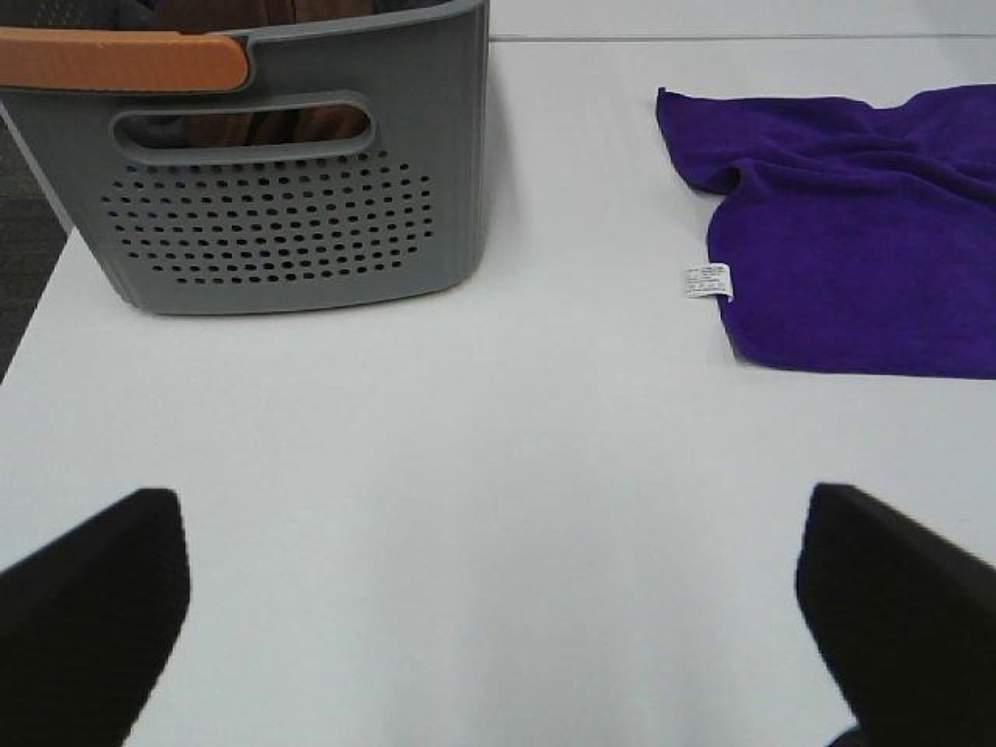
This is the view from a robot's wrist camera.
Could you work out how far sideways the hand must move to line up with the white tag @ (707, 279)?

14.4 cm right.

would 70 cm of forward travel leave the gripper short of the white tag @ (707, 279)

No.

